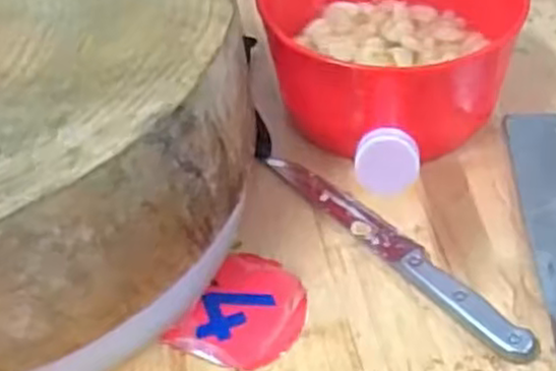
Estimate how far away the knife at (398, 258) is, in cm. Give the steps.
Edges: (272, 156), (531, 358)
Actual span across the view: about 22.8 cm
Span in pixels = sqrt((531 - 272)^2 + (358 - 156)^2) = 328 px
Focal length: about 790 px
Depth = focal length * actual span / span in pixels = 790 * 22.8 / 328 = 54.9 cm
